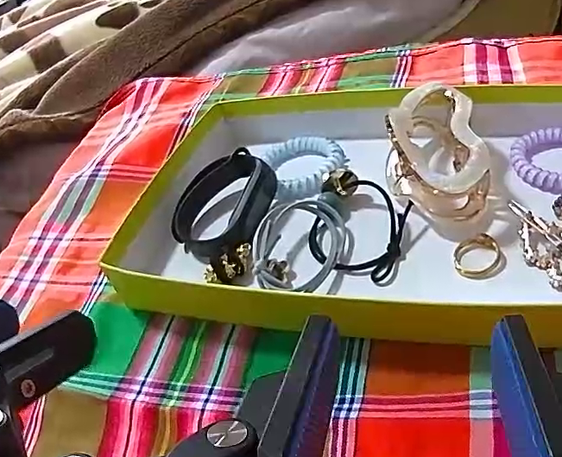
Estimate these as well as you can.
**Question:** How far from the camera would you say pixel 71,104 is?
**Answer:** around 56.4 cm

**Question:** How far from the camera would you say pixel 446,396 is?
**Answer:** around 19.1 cm

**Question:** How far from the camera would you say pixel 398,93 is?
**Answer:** around 30.0 cm

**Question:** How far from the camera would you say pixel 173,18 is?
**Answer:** around 59.0 cm

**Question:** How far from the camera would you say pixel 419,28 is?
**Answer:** around 65.4 cm

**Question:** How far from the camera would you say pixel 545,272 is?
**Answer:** around 21.2 cm

